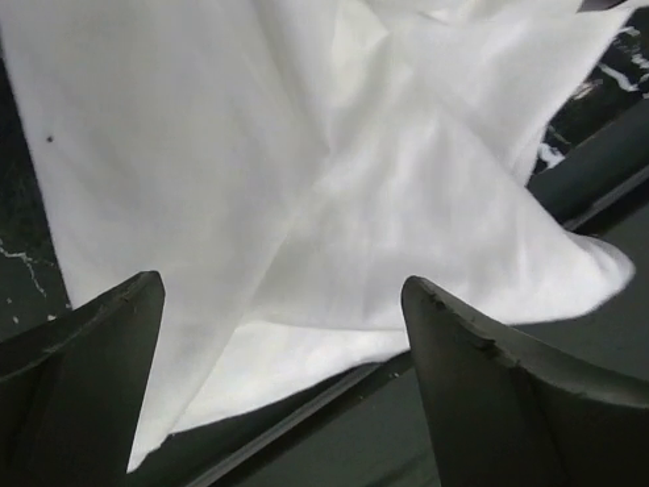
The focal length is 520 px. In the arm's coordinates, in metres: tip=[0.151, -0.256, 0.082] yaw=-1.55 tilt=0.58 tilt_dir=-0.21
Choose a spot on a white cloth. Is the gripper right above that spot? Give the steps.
White cloth: at (294, 102)
Spot straight below the gripper: (264, 237)
Error right in the image ≈ 0.011 m
Error up in the image ≈ 0.051 m
Image right, in the arm's axes = (cos(yaw), sin(yaw)) = (cos(-1.55), sin(-1.55)) = (0.021, -1.000)
Image up, in the arm's axes = (-sin(yaw), cos(yaw)) = (1.000, 0.021)
Move = error right * image right + error up * image up = 0.011 * (0.021, -1.000) + 0.051 * (1.000, 0.021) = (0.051, -0.010) m
New position = tip + move = (0.151, -0.256) + (0.051, -0.010) = (0.202, -0.266) m
Length of the move = sqrt(0.051^2 + (-0.010)^2) = 0.052 m
Lined up (within 0.02 m)? 0.052 >= 0.02, so no
